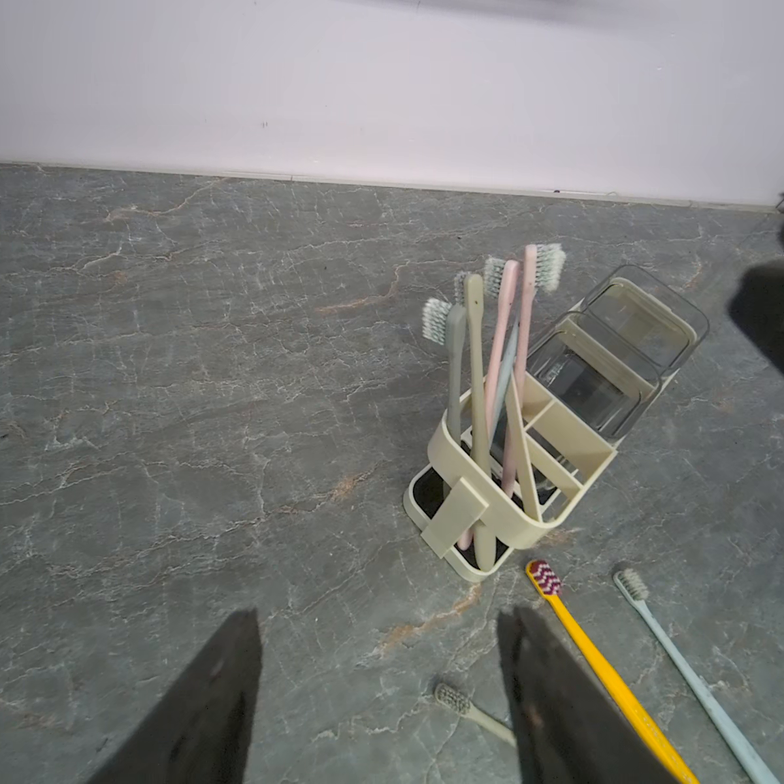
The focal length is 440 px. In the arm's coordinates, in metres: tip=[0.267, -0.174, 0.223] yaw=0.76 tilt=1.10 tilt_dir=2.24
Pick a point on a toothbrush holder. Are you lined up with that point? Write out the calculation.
Toothbrush holder: pixel (507, 490)
Spot straight below the gripper: (315, 692)
Gap right in the image ≈ 0.095 m
Gap up in the image ≈ 0.084 m
Image right, in the arm's axes = (cos(yaw), sin(yaw)) = (cos(0.76), sin(0.76)) = (0.725, 0.689)
Image up, in the arm's axes = (-sin(yaw), cos(yaw)) = (-0.689, 0.725)
Move = gap right × image right + gap up × image up = 0.095 × (0.725, 0.689) + 0.084 × (-0.689, 0.725) = (0.011, 0.126) m
New position = tip + move = (0.267, -0.174) + (0.011, 0.126) = (0.278, -0.048) m
Length of the move = √(0.011² + 0.126²) = 0.126 m
Lined up (within 0.02 m)? 0.126 ≥ 0.02, so no
